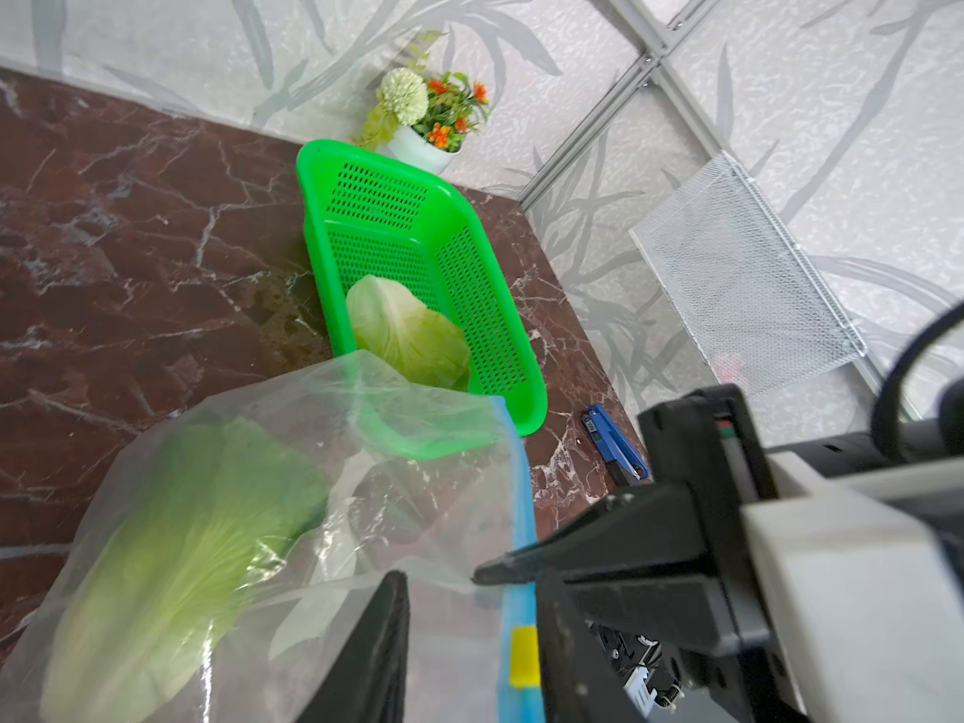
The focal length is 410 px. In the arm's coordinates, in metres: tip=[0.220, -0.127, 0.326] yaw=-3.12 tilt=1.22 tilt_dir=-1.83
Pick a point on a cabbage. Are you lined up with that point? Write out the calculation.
Cabbage: at (403, 332)
Where the gripper would land if lowered straight down: (215, 658)
Offset right in the picture ~ 0.070 m
Offset up in the picture ~ 0.259 m
Picture right, in the arm's axes = (cos(yaw), sin(yaw)) = (cos(-3.12), sin(-3.12)) = (-1.000, -0.022)
Picture up, in the arm's axes = (-sin(yaw), cos(yaw)) = (0.022, -1.000)
Move = offset right * picture right + offset up * picture up = 0.070 * (-1.000, -0.022) + 0.259 * (0.022, -1.000) = (-0.064, -0.261) m
New position = tip + move = (0.220, -0.127) + (-0.064, -0.261) = (0.156, -0.388) m
Length of the move = sqrt((-0.064)**2 + (-0.261)**2) = 0.269 m
Lined up (within 0.02 m)? 0.269 >= 0.02, so no
